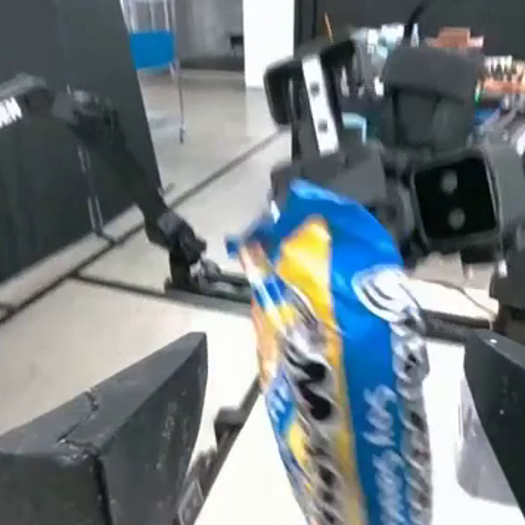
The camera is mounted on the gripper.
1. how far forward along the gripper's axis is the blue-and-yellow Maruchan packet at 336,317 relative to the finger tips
0.6 inches.
